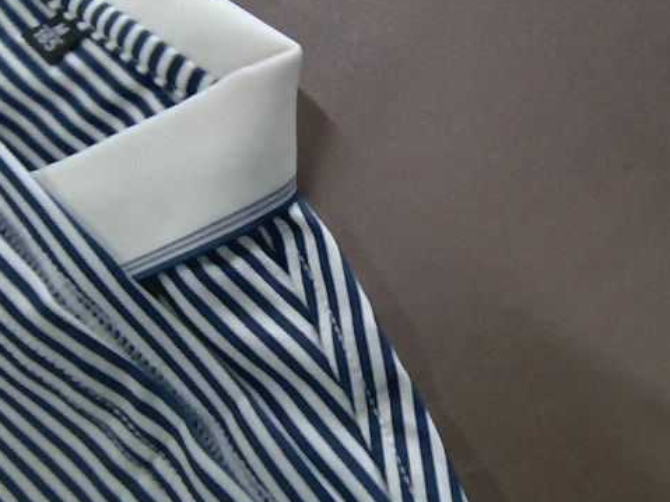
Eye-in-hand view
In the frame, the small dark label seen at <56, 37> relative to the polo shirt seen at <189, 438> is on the left.
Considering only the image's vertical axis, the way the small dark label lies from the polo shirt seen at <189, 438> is up.
